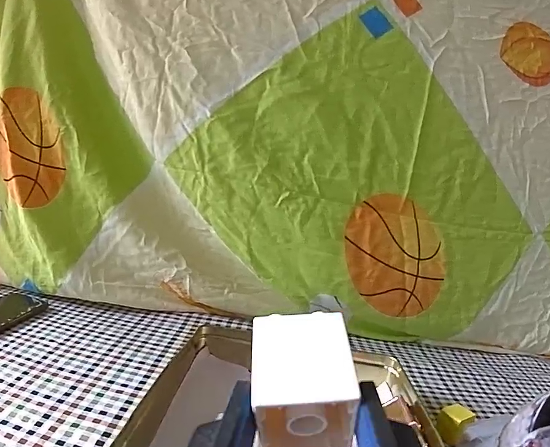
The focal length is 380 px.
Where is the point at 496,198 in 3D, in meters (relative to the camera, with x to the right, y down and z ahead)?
(0.315, -0.048, 0.474)

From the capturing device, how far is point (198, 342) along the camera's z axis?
0.33 meters

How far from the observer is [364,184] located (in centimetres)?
45.9

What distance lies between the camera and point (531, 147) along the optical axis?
472 millimetres

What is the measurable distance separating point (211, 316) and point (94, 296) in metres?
0.16

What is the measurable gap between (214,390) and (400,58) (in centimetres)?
45.1

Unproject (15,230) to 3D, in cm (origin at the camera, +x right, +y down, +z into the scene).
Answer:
(-35.9, -0.9, 43.1)

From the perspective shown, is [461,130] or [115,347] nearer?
[115,347]

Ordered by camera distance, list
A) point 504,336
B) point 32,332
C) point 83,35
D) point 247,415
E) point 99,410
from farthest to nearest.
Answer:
point 504,336
point 83,35
point 32,332
point 99,410
point 247,415

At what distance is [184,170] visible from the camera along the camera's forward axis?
0.46 meters

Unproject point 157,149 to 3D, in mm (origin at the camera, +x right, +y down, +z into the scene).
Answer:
(-147, -96, 452)

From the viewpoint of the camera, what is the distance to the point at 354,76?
1.462 ft

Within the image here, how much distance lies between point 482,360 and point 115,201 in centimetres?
57.1

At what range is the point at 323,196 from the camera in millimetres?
458

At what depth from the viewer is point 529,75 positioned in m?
0.46

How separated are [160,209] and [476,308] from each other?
1.528ft

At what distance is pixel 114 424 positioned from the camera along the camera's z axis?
9.38 inches

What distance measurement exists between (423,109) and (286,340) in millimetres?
433

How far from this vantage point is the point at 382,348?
1.588 ft

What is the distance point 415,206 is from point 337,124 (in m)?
0.15

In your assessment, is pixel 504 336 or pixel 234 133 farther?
pixel 504 336

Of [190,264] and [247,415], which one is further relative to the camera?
[190,264]

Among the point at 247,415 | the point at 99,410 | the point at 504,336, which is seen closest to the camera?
the point at 247,415
